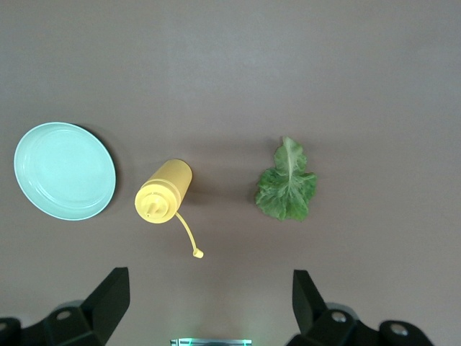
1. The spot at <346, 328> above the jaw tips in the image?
no
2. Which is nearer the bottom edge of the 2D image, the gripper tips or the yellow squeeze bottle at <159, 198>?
the gripper tips
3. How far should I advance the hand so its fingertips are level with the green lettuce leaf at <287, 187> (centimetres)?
38 centimetres
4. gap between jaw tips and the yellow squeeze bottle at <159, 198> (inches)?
10 inches
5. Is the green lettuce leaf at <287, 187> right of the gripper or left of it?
right
